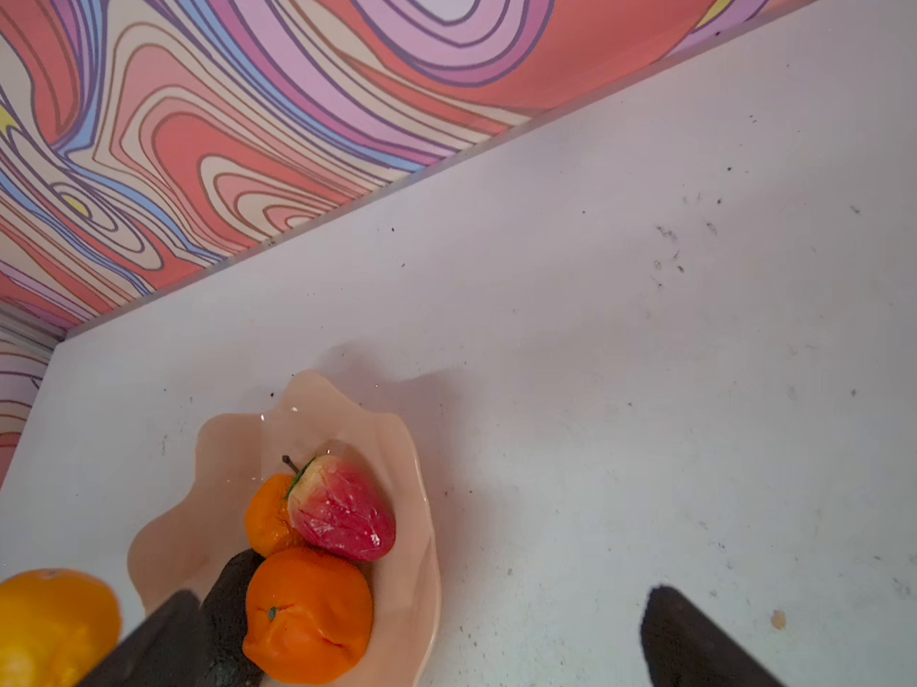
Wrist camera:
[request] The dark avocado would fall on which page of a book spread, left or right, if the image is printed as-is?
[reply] left
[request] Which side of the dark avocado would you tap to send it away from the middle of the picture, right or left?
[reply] right
